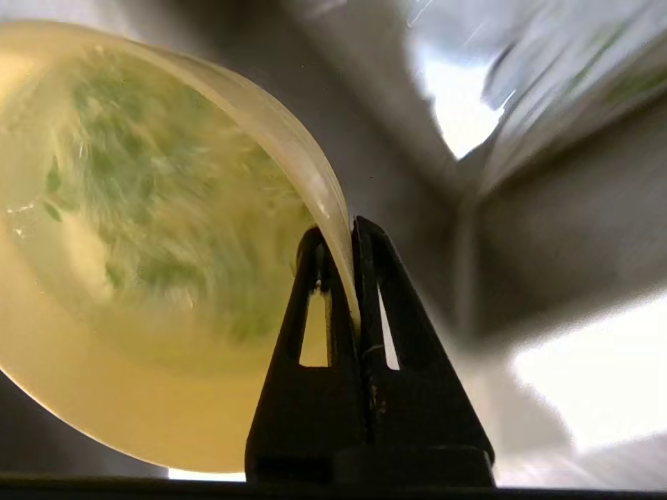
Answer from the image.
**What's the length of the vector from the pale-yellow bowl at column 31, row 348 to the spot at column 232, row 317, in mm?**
76 mm

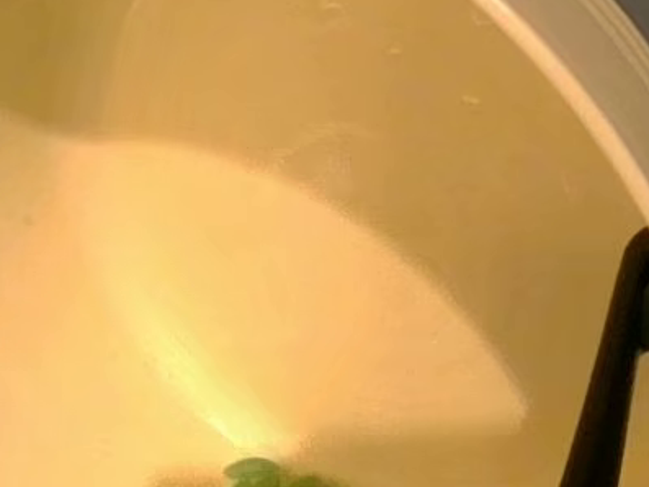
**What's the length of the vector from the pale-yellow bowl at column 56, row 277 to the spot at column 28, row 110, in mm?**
30 mm

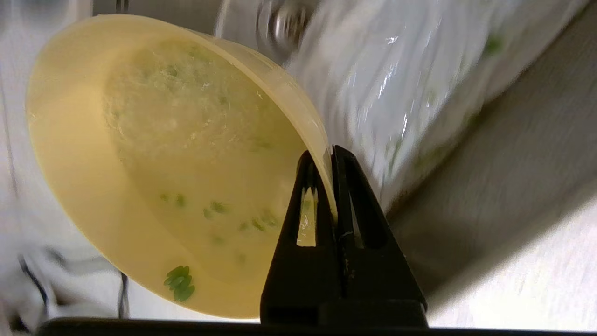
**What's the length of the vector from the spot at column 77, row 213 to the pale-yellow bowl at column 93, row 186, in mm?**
16 mm

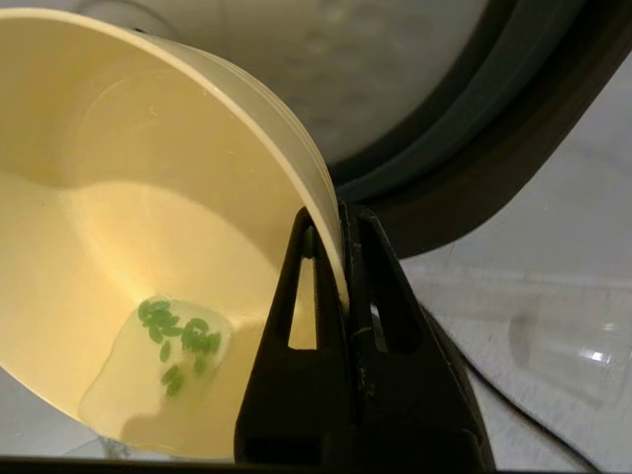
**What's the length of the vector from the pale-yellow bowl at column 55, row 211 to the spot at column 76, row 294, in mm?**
34 mm

